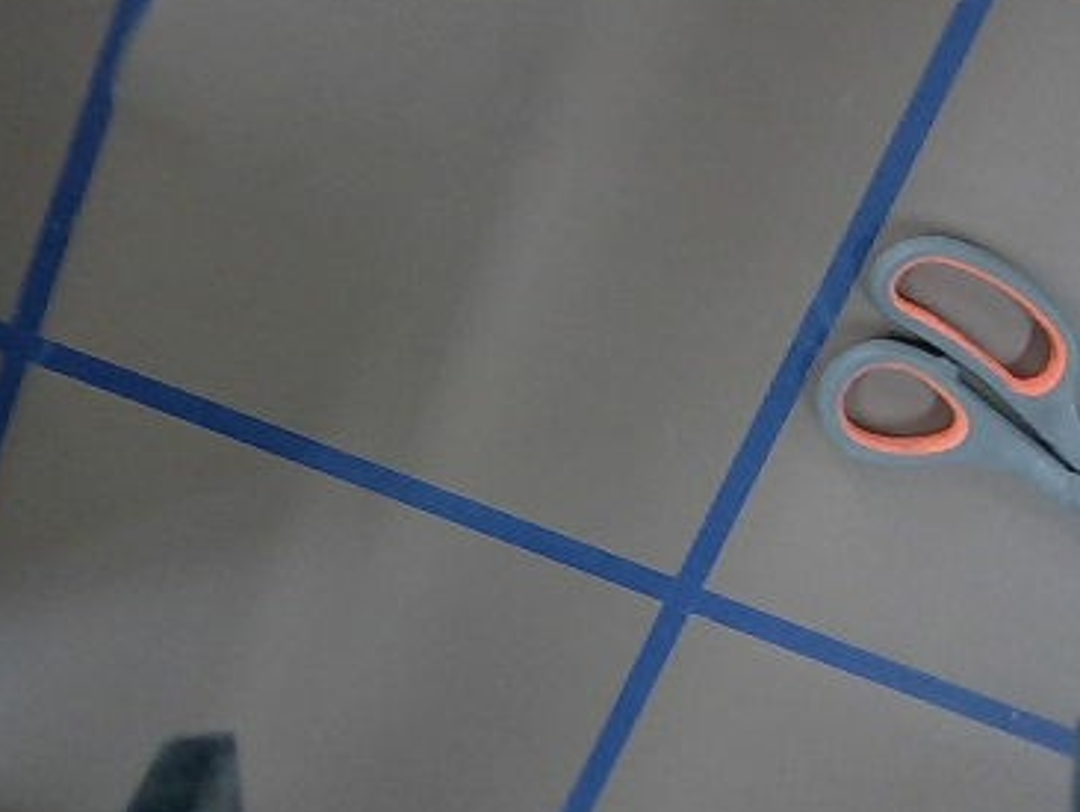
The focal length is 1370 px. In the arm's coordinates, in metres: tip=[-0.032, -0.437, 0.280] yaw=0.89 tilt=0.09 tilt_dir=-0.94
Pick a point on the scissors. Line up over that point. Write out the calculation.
Scissors: at (1007, 417)
Spot straight below the gripper: (611, 274)
Offset right in the picture ~ 0.128 m
Offset up in the picture ~ -0.050 m
Picture right, in the arm's axes = (cos(yaw), sin(yaw)) = (cos(0.89), sin(0.89)) = (0.629, 0.777)
Picture up, in the arm's axes = (-sin(yaw), cos(yaw)) = (-0.777, 0.629)
Move = offset right * picture right + offset up * picture up = 0.128 * (0.629, 0.777) + (-0.050) * (-0.777, 0.629) = (0.119, 0.068) m
New position = tip + move = (-0.032, -0.437) + (0.119, 0.068) = (0.087, -0.369) m
Distance to move = sqrt(0.119**2 + 0.068**2) = 0.137 m
Lined up already (within 0.02 m)? 0.137 >= 0.02, so no
